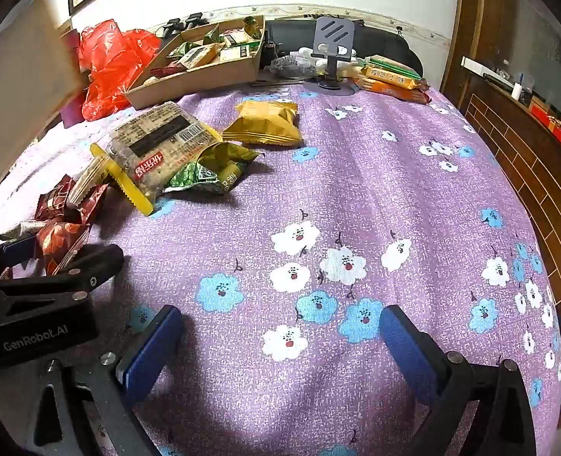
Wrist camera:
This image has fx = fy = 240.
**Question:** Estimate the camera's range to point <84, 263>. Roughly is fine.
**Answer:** ~9 centimetres.

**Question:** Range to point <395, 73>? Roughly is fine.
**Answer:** ~28 centimetres.

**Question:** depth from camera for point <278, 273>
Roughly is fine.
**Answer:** ~12 centimetres.

